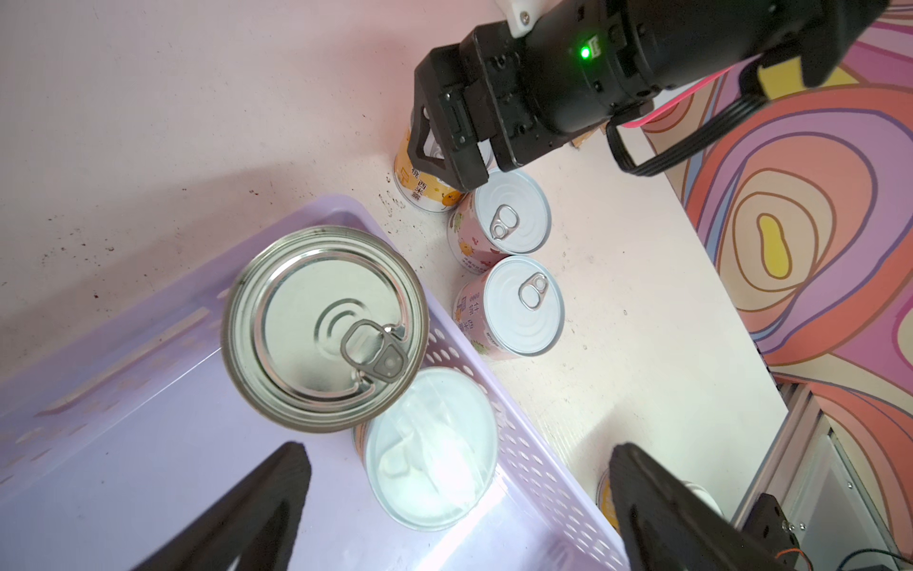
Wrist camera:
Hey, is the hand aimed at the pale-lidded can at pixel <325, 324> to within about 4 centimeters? nope
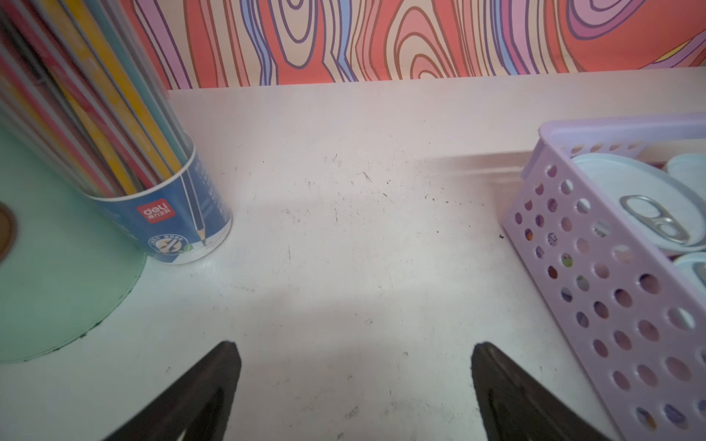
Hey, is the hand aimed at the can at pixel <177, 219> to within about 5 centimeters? nope
